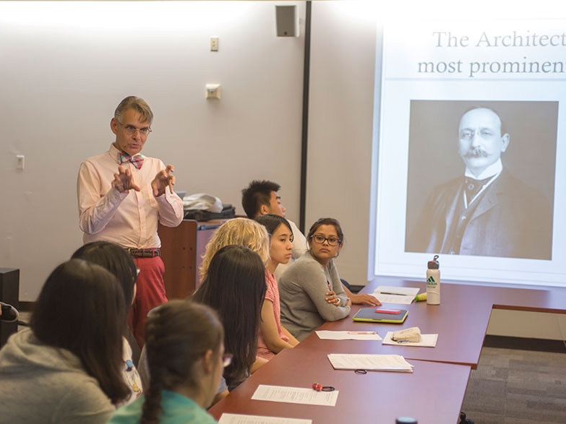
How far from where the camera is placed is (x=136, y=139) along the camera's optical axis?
291 cm

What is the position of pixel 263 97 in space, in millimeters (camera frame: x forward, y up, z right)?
(5449, 981, -168)

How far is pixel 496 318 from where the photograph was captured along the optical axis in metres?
5.26

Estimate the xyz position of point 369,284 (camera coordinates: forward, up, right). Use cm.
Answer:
(408, -46, 56)

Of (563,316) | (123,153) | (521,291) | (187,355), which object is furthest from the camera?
(563,316)

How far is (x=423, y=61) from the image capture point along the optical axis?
522 cm

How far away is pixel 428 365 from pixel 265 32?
12.7ft

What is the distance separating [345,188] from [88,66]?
8.31 feet

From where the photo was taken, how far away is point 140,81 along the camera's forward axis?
561 centimetres

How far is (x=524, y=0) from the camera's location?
502 centimetres

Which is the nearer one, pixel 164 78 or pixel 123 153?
pixel 123 153

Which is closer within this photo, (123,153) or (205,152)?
(123,153)

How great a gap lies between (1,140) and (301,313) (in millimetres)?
3936

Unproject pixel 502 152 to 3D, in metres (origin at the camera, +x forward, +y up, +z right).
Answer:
(5.11, 0.48, 1.76)

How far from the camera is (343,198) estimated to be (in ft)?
17.5

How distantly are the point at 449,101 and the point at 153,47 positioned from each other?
8.49ft

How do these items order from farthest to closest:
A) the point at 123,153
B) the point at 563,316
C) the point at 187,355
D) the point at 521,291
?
1. the point at 563,316
2. the point at 521,291
3. the point at 123,153
4. the point at 187,355

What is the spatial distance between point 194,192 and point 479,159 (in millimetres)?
2421

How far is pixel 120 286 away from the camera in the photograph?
144 cm

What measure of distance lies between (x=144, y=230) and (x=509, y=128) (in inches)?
132

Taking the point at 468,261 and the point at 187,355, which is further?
the point at 468,261

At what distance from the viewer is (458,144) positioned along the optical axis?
520 cm

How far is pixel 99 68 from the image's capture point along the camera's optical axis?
565cm
